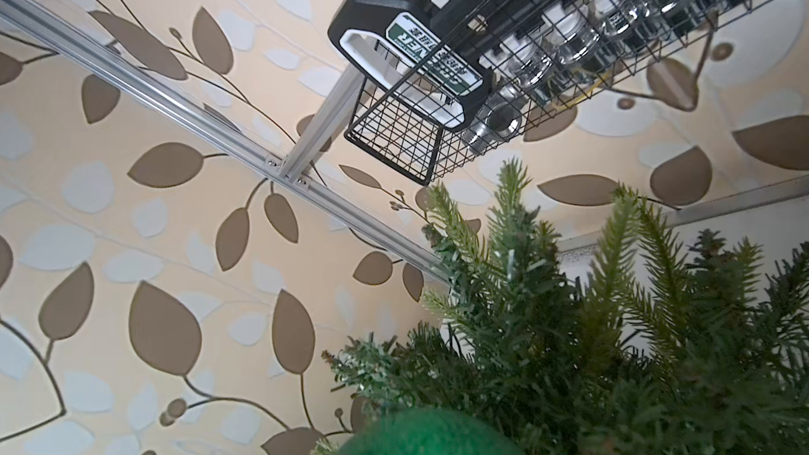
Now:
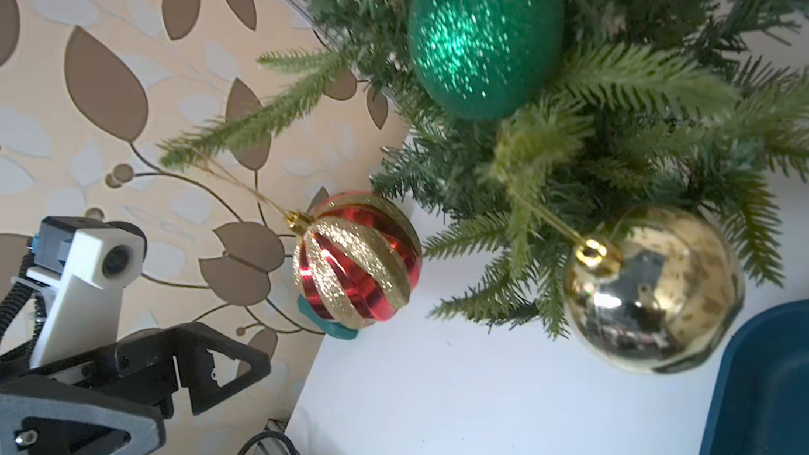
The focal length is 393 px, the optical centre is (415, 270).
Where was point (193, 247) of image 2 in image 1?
out of view
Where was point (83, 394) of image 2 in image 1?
out of view
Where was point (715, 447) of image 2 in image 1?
out of view
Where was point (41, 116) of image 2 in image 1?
[105, 371]
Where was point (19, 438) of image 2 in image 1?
out of view
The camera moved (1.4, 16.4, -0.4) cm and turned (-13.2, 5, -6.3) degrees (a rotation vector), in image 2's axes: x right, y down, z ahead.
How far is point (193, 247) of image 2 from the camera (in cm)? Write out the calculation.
Match in image 1: out of view, so can't triangulate
Depth by eye ≈ 71.4 cm
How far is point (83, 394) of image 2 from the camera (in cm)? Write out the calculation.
Match in image 1: out of view, so can't triangulate
Depth by eye ≈ 20.8 cm
